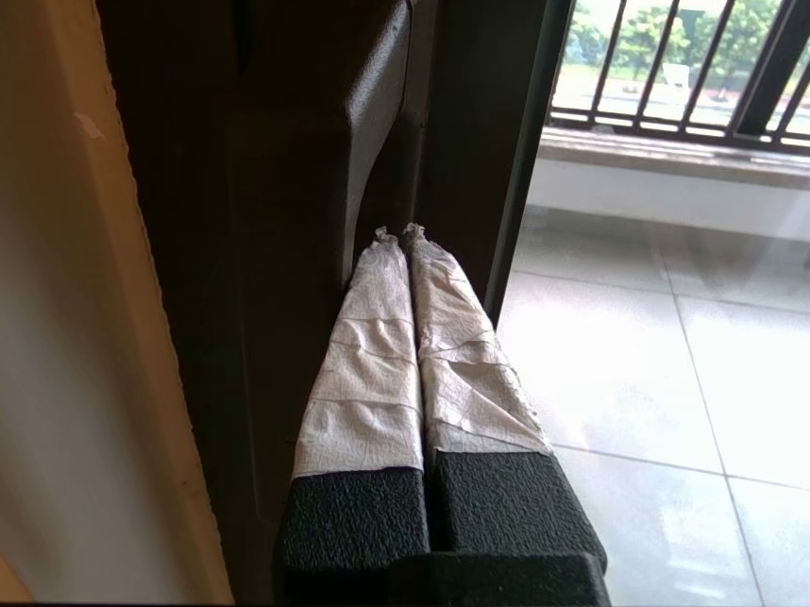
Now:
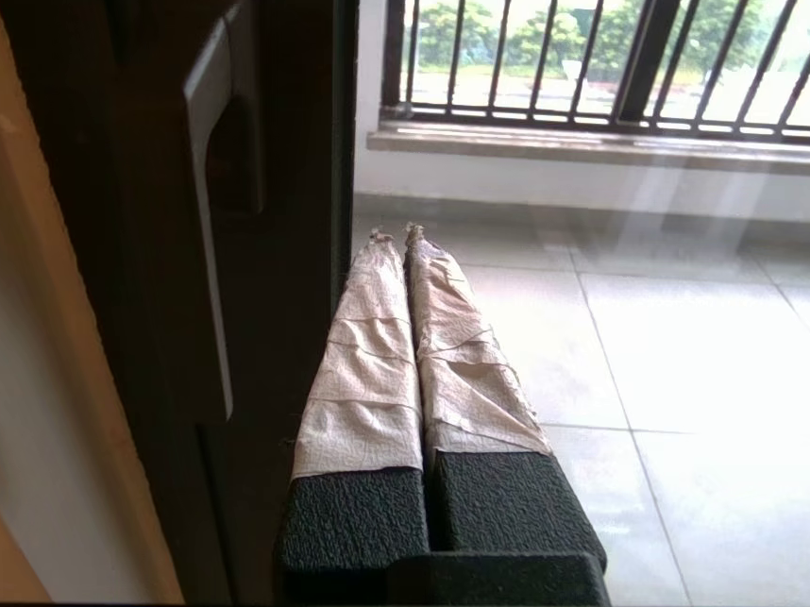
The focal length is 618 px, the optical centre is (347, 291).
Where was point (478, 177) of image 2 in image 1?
[574, 185]
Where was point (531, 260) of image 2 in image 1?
[625, 277]
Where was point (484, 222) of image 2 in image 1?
[577, 233]
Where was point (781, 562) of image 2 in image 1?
out of view
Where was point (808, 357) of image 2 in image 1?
out of view
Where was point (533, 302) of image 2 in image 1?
[625, 323]
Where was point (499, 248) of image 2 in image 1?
[592, 262]
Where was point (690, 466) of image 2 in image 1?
[793, 522]
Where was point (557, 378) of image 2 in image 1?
[646, 407]
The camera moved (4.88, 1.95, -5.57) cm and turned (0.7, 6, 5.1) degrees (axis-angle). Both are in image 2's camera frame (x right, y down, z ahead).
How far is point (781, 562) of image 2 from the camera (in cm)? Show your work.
Same point in image 1: out of view, so can't triangulate
Estimated depth ≈ 138.3 cm
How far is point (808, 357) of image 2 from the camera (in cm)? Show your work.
Same point in image 1: out of view, so can't triangulate
Estimated depth ≈ 185.4 cm
